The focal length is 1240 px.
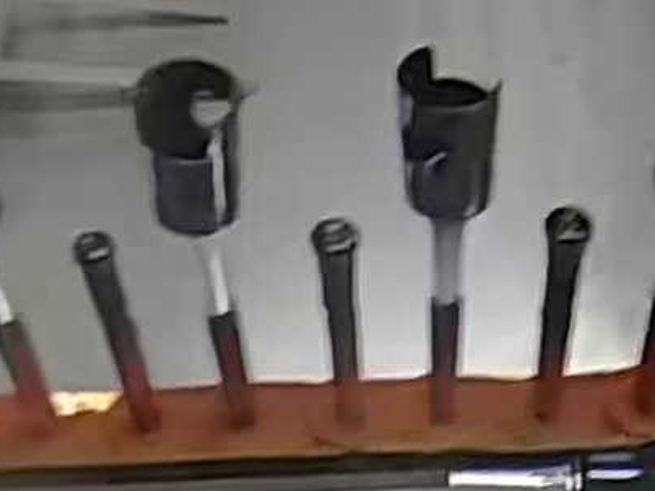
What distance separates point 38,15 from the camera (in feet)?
3.882

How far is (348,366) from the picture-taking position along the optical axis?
2.059 feet

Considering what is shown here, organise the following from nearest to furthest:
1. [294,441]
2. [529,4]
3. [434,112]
1. [434,112]
2. [294,441]
3. [529,4]

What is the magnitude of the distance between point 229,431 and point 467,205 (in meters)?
0.208

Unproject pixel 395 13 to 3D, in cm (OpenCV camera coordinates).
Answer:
(6.3, -21.4, 114.4)

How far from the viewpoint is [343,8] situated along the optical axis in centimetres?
115.6

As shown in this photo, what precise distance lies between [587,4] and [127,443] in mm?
666

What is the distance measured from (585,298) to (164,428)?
644 millimetres

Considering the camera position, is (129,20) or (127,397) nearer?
(127,397)

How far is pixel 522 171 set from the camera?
1.182 metres

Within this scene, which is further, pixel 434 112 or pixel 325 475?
pixel 325 475

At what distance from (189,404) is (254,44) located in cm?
59.4

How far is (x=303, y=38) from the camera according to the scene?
1172 millimetres

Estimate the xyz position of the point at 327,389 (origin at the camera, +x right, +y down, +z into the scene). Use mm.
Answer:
(0, 74, 640)

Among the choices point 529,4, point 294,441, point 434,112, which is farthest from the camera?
point 529,4

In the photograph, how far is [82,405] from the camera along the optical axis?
66.2cm

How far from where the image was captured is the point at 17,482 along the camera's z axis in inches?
27.06

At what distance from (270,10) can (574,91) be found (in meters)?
0.295

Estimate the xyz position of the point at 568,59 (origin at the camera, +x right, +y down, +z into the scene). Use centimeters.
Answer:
(22.5, -17.4, 115.0)

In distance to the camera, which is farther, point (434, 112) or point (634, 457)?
point (634, 457)

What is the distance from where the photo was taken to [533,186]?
117.9 centimetres

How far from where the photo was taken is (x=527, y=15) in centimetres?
114.2
